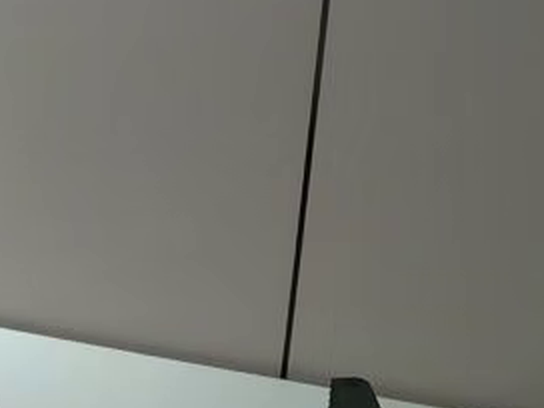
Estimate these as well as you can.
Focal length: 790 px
Seen from the camera, the spot at (99, 107) lies at a depth of 52.5 cm.
The spot at (245, 47) has a depth from the camera of 49.7 cm.
The straight-line distance between the spot at (411, 303) and the spot at (245, 47) is 20.1 cm.
The spot at (411, 303) has a depth from the camera of 54.2 cm.
The camera is separated from the spot at (299, 157) by 51.8 cm.
Along the camera's viewing axis, the spot at (445, 3) is 47.3 cm out.
Relative to the camera, the spot at (95, 81) sits at a depth of 51.9 cm.
